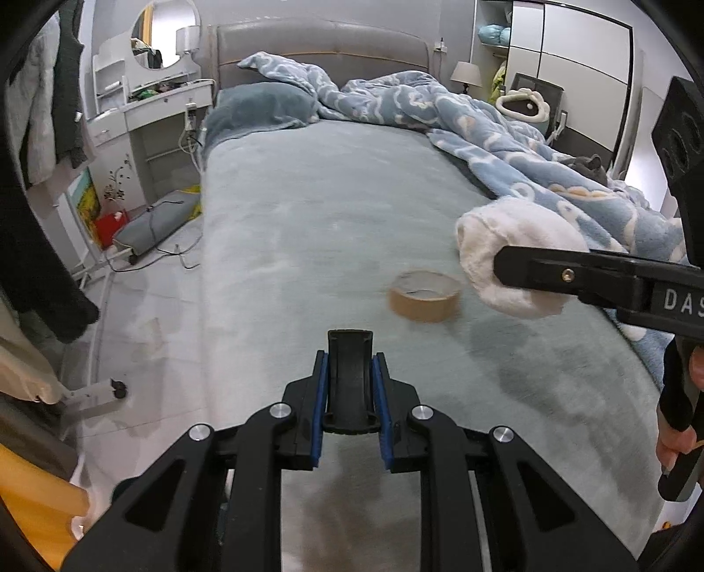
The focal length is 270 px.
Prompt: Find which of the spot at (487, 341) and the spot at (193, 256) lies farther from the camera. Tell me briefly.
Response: The spot at (193, 256).

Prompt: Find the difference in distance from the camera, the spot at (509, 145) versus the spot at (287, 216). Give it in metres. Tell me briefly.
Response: Just about 0.095m.

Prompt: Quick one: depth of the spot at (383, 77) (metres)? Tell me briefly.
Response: Roughly 1.230m.

